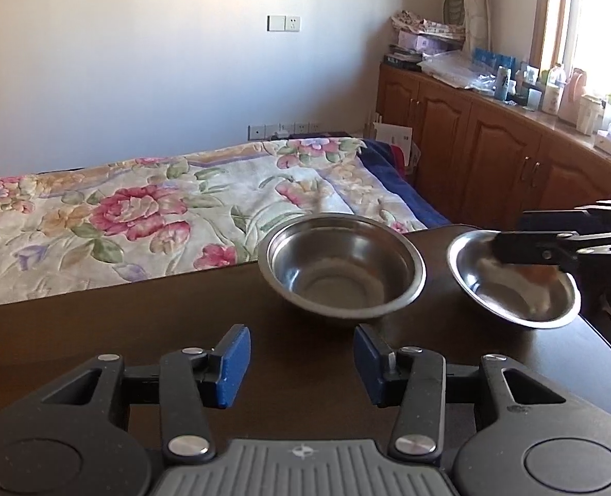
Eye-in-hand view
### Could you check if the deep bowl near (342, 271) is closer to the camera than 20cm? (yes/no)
No

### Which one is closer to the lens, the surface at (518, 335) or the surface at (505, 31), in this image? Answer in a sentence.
Of the surface at (518, 335) and the surface at (505, 31), the lower depth value goes to the surface at (518, 335).

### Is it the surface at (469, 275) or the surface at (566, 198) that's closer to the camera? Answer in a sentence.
Checking the surface at (469, 275) against the surface at (566, 198), the one with less depth is the surface at (469, 275).

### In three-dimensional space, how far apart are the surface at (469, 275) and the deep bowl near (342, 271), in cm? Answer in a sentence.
The deep bowl near (342, 271) lies at a distance from the surface at (469, 275) of about 12.0cm.

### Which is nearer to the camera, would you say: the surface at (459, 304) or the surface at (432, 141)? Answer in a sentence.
Checking the surface at (459, 304) against the surface at (432, 141), the one with less depth is the surface at (459, 304).

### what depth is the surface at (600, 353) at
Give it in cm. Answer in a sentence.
The surface at (600, 353) appears at a camera distance of 27.1cm.

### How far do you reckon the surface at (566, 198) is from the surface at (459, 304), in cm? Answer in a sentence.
The Euclidean distance from the surface at (566, 198) to the surface at (459, 304) measures 109.8cm.

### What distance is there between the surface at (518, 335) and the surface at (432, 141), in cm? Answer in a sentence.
The estimated distance from the surface at (432, 141) to the surface at (518, 335) is 161.8cm.

